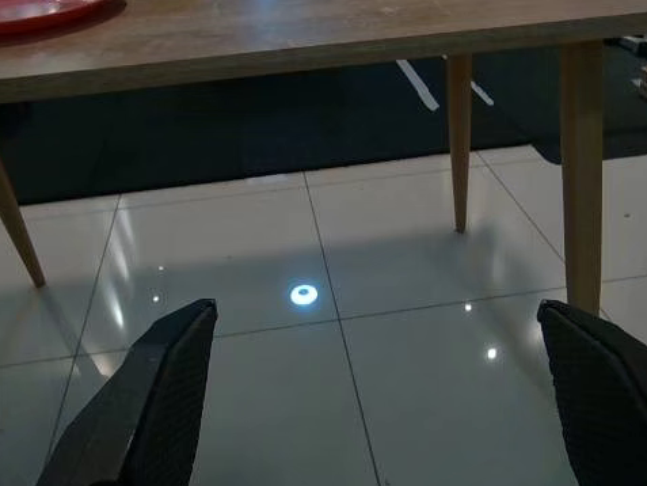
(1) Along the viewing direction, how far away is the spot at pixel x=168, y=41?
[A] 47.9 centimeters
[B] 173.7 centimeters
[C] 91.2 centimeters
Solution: A
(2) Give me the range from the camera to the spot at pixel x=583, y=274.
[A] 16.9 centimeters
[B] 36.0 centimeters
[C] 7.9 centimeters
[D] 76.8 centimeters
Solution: D
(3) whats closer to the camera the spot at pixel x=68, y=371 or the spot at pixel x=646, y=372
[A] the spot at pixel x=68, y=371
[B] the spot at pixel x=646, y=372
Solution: B
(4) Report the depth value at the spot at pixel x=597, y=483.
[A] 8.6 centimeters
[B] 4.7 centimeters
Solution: A
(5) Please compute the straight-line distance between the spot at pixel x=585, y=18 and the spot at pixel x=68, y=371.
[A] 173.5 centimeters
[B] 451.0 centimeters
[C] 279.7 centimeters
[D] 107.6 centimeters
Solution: D
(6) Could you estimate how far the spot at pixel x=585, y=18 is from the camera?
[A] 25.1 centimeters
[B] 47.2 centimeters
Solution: B
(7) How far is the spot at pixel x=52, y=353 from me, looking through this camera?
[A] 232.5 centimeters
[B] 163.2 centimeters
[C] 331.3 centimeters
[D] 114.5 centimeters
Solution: D
